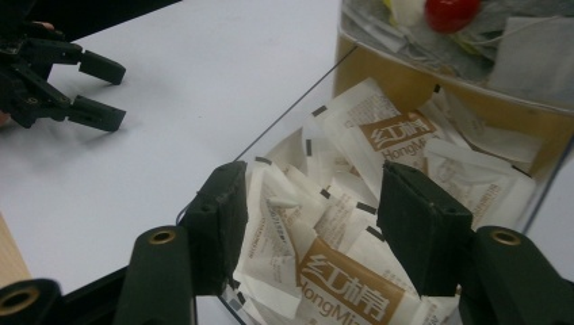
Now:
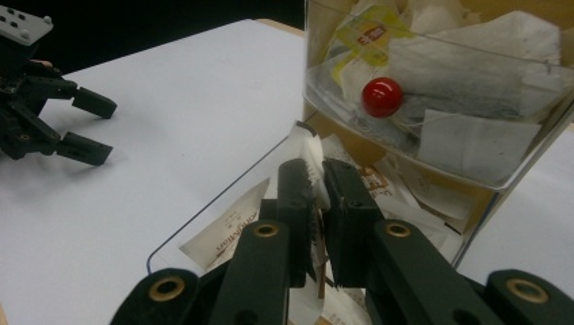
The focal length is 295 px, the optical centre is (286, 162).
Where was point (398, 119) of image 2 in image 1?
[467, 37]
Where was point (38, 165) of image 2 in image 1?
[51, 134]
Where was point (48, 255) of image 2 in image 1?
[70, 223]
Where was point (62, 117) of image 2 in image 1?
[71, 85]
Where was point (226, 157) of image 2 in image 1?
[246, 117]
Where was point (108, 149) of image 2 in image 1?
[121, 113]
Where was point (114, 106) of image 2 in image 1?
[123, 70]
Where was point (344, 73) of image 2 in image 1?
out of view
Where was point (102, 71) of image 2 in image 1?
[106, 36]
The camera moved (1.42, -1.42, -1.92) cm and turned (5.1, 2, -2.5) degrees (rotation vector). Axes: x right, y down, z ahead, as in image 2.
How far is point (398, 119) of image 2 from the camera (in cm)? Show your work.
Same point in image 1: (467, 37)
Lens distortion: small
Without the rotation = (467, 37) rotated by (-5.1, -2, 2.5) degrees = (452, 76)
Shift in x = 452 - 398 = 54 px
Pixels from centre = 452 - 286 = 166 px
Depth = (focal length × move right - pixels from centre × move ahead) / shift = (295 × 1.42 - 166 × (-1.92)) / 54 = (418.9 - (-318.72)) / 54 = 737.62 / 54 = 13.7 cm
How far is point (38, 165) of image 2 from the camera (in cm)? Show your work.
Same point in image 1: (51, 134)
Lens distortion: small
Without the rotation = (51, 134) rotated by (-5.1, -2, 2.5) degrees = (36, 149)
Shift in y = 149 - 165 = -16 px
Pixels from centre = 149 - 162 = -13 px
Depth = (focal length × move down - pixels from centre × move ahead) / shift = (295 × (-1.42) - (-13) × (-1.92)) / (-16) = (-418.9 - 24.96) / (-16) = -443.86 / (-16) = 27.7 cm
